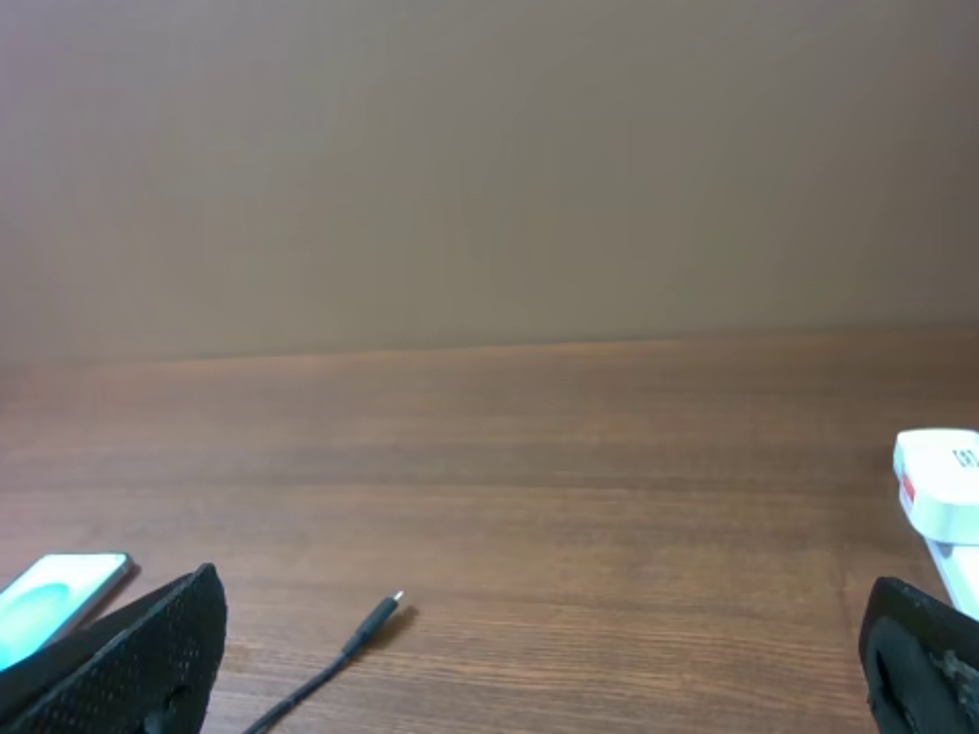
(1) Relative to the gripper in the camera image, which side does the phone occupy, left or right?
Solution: left
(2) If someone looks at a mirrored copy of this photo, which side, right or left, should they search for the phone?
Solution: right
